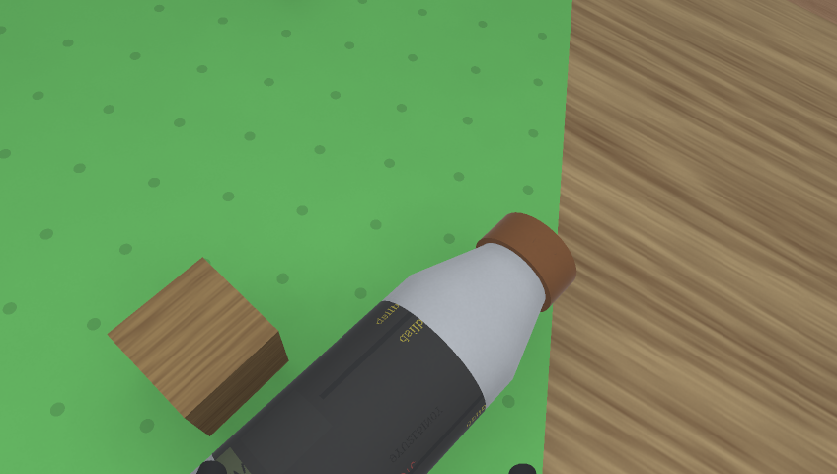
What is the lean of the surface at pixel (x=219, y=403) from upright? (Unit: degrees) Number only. 0
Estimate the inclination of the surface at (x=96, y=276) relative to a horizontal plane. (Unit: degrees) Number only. 0
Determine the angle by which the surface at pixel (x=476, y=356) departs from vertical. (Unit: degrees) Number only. 60
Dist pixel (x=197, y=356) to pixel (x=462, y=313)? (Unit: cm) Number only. 7
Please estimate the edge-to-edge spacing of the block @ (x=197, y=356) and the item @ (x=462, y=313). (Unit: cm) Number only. 1
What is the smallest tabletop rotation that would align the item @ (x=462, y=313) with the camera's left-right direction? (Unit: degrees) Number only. 46
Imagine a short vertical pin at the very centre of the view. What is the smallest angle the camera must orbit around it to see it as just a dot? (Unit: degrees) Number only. 27
